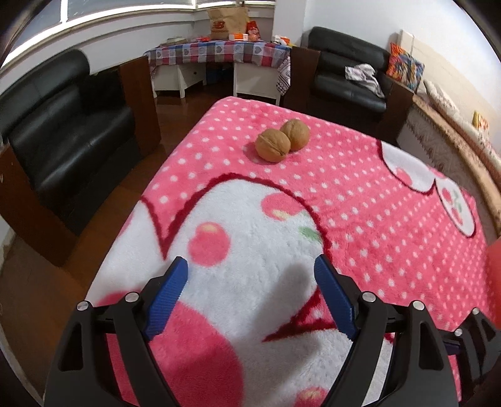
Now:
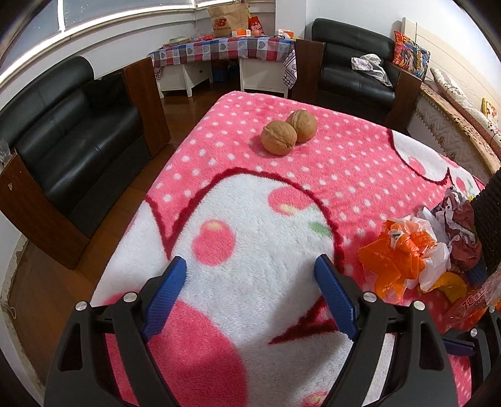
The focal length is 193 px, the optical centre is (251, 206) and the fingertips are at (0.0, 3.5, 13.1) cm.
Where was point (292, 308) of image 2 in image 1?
[284, 308]
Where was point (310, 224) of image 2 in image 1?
[300, 229]
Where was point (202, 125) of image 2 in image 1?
[198, 129]
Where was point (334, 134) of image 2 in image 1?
[325, 144]
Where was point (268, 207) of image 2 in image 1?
[261, 212]
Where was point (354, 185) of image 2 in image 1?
[343, 193]
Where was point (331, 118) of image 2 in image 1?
[323, 128]
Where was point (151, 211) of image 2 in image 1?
[147, 212]
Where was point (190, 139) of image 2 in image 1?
[186, 142]
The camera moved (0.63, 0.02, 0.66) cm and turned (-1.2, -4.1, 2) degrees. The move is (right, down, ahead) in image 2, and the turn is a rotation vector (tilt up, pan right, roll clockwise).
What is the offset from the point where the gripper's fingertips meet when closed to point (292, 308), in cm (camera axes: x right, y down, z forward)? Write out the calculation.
In image 1: (284, 308)
Lens distortion: too large to triangulate
Estimated depth ≈ 10.3 cm
Right of the camera ≈ 2.5 cm
Down from the camera ≈ 6.2 cm
Offset = (right, down, depth) − fingertips = (2.5, 6.2, 10.3) − (0.0, 3.5, 13.1) = (2.5, 2.7, -2.8) cm
Between the fingers? no
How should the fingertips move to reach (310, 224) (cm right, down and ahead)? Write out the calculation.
In image 1: (300, 229)
Lens distortion: small
Without the rotation = (300, 229) rotated by (1.2, 4.1, -2) degrees = (316, 223)
Parallax in x = 316 − 310 = 6 px, too small to triangulate
Estimated depth ≈ 13.9 cm
Right of the camera ≈ 4.4 cm
Down from the camera ≈ 1.3 cm
Offset = (right, down, depth) − fingertips = (4.4, 1.3, 13.9) − (0.0, 3.5, 13.1) = (4.4, -2.2, 0.8) cm
Between the fingers? no
